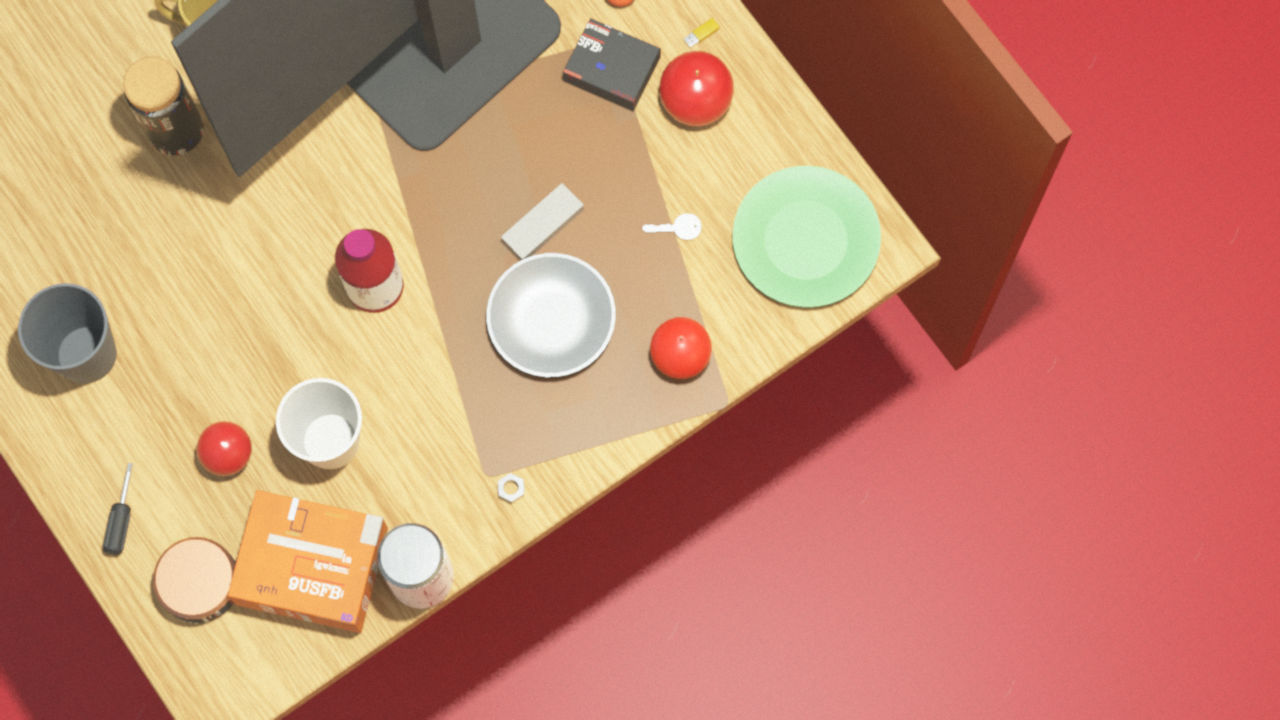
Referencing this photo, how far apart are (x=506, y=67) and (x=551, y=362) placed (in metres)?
0.336

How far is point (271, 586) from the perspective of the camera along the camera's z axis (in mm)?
2469

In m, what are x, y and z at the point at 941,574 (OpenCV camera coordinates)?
(0.393, 0.280, 3.200)

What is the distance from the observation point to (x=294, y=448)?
2.493 m

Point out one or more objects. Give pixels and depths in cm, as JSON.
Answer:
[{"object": "nut", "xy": [508, 480], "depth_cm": 254.3}, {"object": "ball", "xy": [224, 448], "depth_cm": 250.8}]

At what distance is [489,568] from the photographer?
2.531m

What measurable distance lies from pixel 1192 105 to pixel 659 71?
3.330 feet

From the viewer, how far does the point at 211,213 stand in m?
2.635

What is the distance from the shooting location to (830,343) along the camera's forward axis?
10.775ft

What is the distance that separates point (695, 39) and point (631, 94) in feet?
0.341

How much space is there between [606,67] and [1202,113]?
42.72 inches

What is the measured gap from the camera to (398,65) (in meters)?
2.665

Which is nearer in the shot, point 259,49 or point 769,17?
point 259,49

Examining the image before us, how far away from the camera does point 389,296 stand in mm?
2569

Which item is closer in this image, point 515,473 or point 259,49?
point 259,49

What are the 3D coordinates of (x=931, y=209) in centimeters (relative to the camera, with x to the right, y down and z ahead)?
(34.8, -18.0, 293.5)

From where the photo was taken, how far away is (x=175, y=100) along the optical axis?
2.535 m

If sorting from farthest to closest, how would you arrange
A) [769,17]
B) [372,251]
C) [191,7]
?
[769,17] > [191,7] > [372,251]
